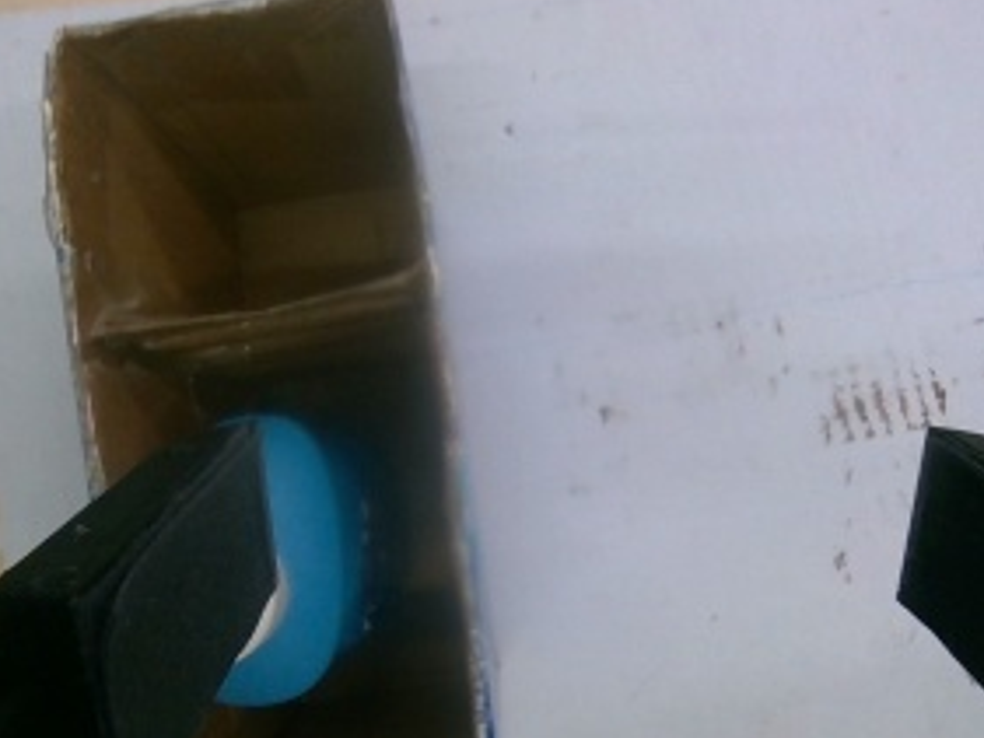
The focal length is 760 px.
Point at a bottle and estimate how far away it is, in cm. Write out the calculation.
Location: (302, 564)
Endpoints: (284, 702), (320, 442)
Size in the image = sqrt((320 - 284)**2 + (702 - 442)**2) = 262 px
Physical size ~ 7.4 cm
Distance = focal length * physical size / size in the image = 760 * 7.4 / 262 = 21.5 cm
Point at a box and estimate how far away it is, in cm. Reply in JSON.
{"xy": [239, 250], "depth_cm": 36.9}
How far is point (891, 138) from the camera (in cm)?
41.0
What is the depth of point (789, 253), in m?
0.401
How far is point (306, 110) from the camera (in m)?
0.291
